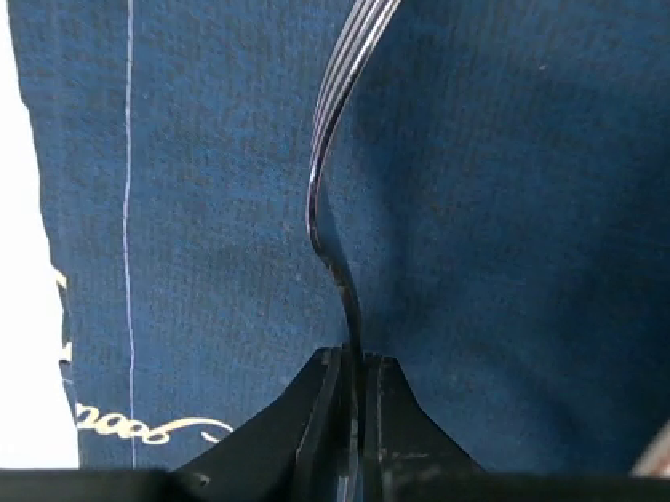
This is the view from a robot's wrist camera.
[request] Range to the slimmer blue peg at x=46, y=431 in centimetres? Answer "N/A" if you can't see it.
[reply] N/A
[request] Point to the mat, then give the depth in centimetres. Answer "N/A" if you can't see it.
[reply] x=587, y=147, 12cm
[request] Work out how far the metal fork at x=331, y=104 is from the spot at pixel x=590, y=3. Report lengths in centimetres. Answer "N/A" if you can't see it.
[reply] roughly 5cm
